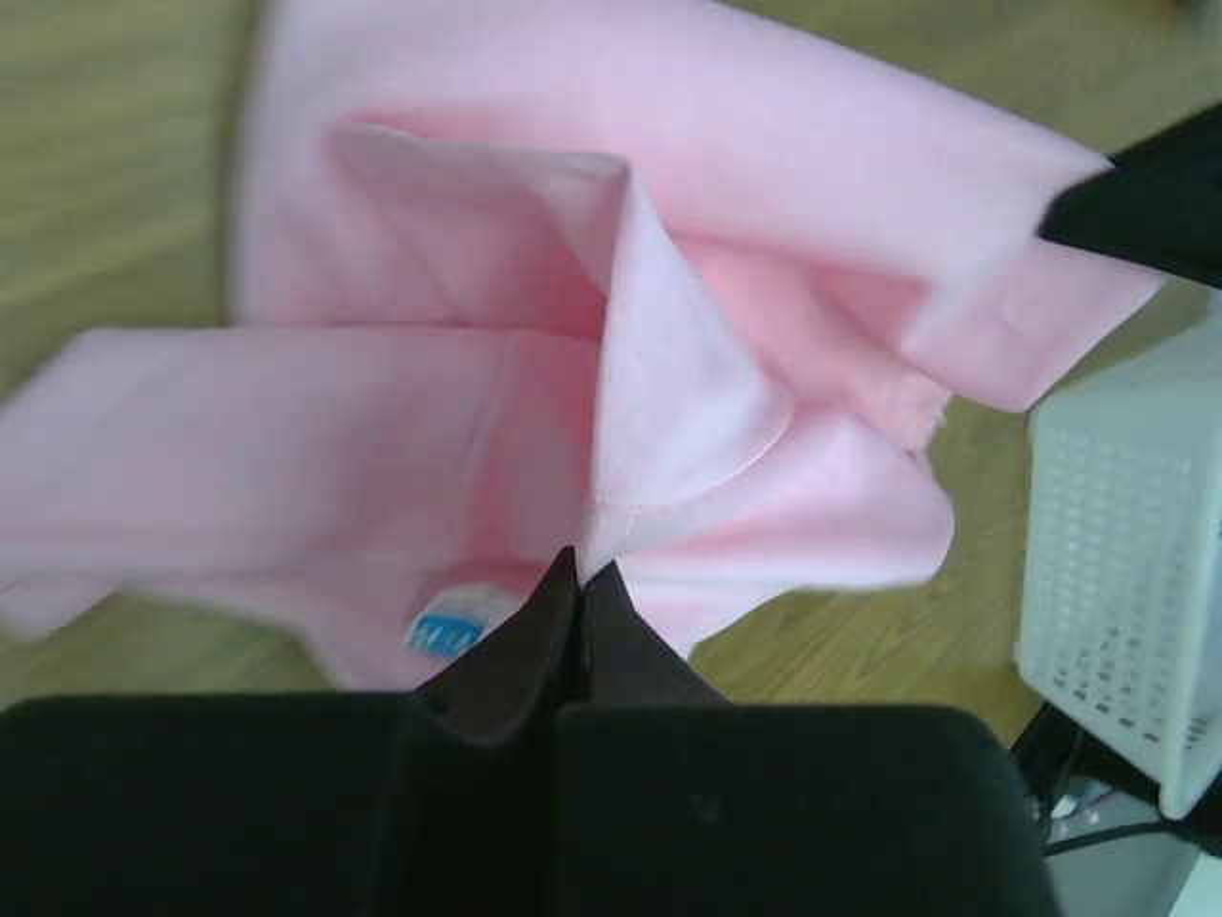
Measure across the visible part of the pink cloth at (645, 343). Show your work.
Real span ≈ 26.3 cm
Endpoints: (71, 343), (1091, 343)
Apparent span = 1091 - 71 = 1020 px
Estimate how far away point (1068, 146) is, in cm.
19.3
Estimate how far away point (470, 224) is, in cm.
19.1
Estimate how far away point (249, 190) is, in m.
0.17
